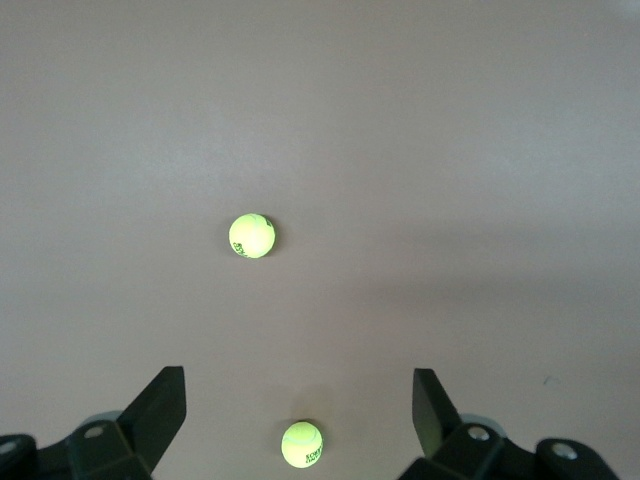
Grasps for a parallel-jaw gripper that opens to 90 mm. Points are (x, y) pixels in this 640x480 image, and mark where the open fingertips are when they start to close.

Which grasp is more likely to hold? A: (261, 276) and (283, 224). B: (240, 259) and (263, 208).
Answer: B

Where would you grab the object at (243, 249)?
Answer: [[239, 210], [268, 259]]

